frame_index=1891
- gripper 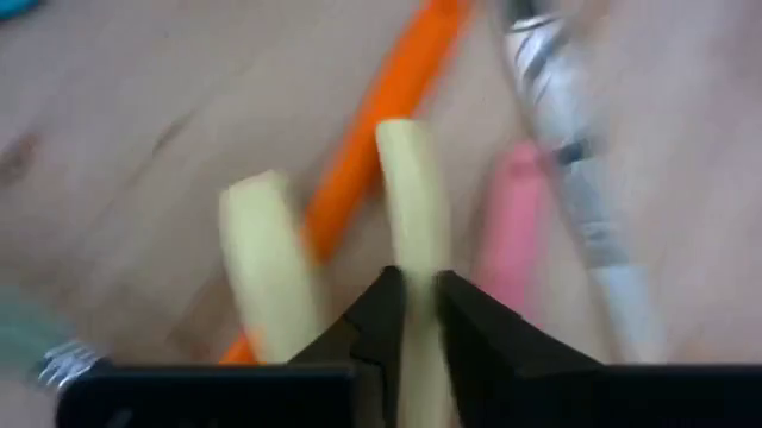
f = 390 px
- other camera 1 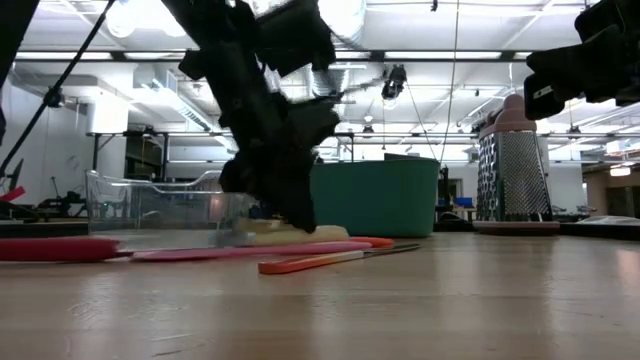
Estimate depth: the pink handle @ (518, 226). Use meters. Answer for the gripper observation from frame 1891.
0.123 m
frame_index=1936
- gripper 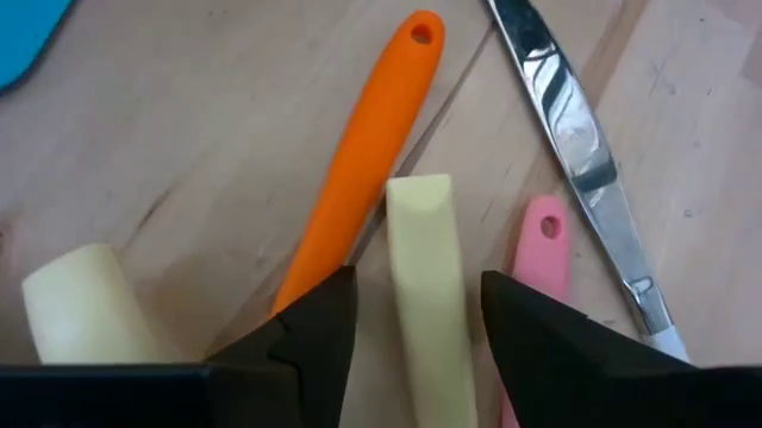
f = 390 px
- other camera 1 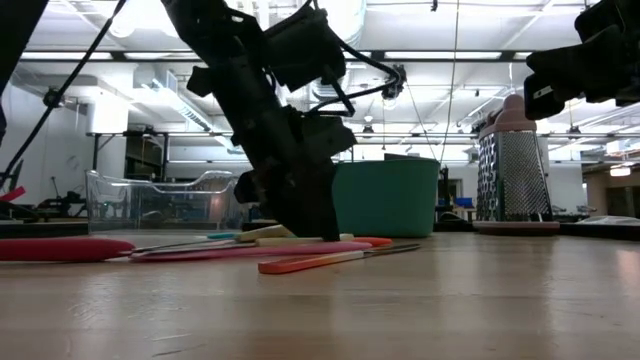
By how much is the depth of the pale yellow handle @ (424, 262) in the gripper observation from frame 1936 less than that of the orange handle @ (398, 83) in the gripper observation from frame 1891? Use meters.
0.021 m
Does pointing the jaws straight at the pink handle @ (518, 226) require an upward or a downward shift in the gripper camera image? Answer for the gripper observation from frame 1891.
up
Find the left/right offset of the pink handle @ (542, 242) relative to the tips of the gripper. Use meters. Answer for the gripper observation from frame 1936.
0.035 m to the right
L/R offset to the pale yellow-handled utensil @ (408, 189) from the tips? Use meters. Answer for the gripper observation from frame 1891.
0.003 m to the left
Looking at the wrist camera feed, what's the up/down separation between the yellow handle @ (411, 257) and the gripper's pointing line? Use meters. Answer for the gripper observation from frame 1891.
0.008 m up
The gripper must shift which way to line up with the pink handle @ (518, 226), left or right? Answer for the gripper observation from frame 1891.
right
